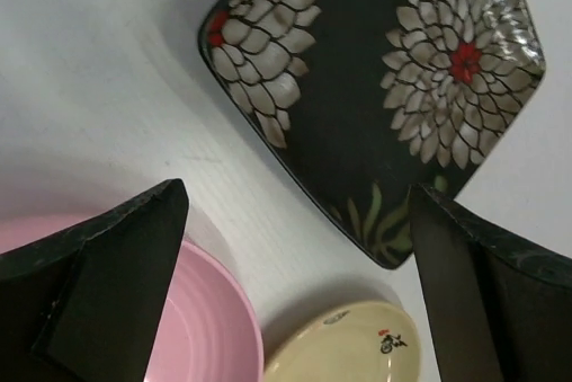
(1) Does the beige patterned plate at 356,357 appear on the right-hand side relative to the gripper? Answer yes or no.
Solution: Yes.
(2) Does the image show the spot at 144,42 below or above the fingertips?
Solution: Above.
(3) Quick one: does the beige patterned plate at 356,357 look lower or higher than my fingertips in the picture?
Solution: Lower.
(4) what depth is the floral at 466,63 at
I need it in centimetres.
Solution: 29
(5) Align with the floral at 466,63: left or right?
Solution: right
